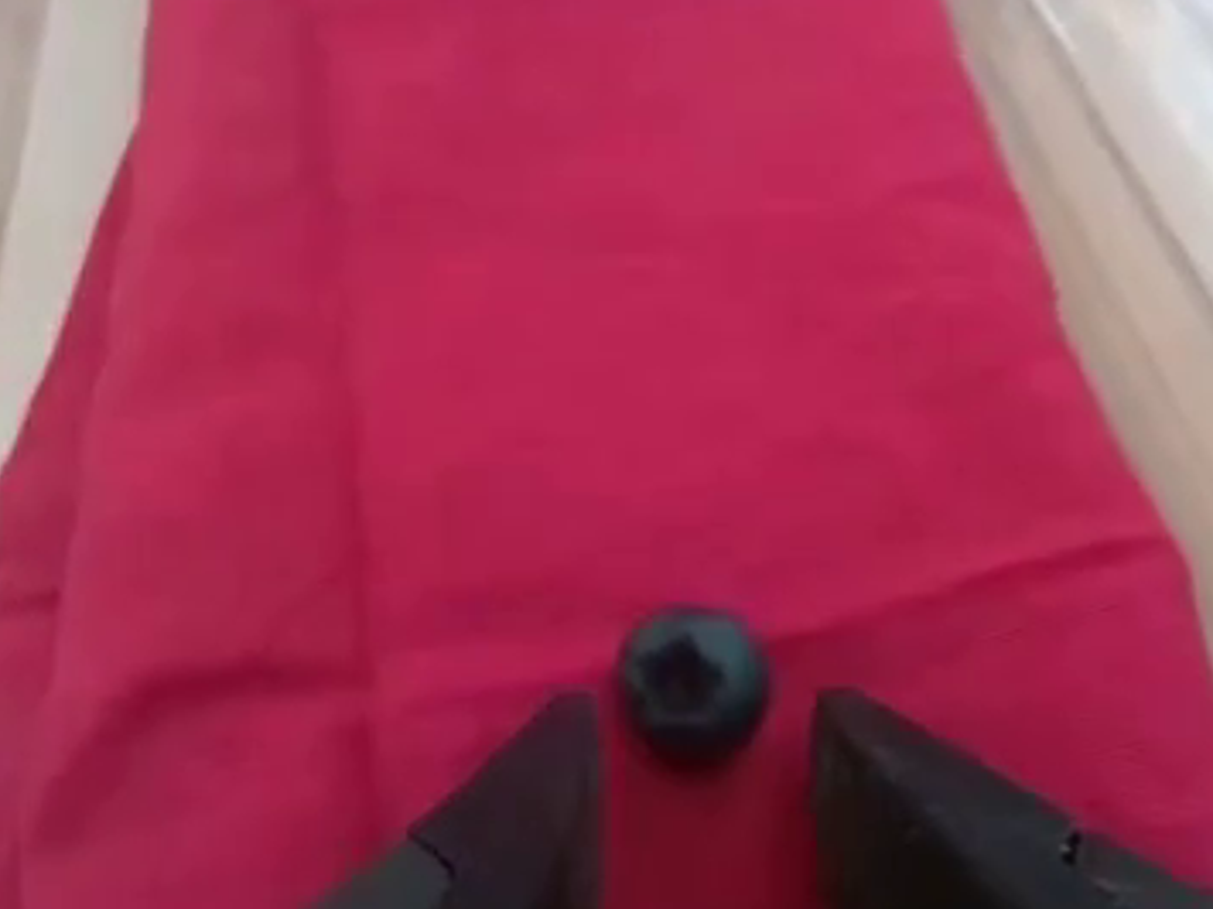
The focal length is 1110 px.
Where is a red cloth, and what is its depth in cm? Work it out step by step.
Location: (565, 346)
Endpoints: (54, 356), (1200, 647)
Apparent span = √((1200 - 54)² + (647 - 356)²) = 1182 px
Real span ≈ 14.3 cm
Depth = focal length · real span / apparent span = 1110 · 14.3 / 1182 = 13.4 cm
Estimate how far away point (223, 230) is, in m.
0.150
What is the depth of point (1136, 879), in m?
0.067
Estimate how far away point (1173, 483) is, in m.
0.132
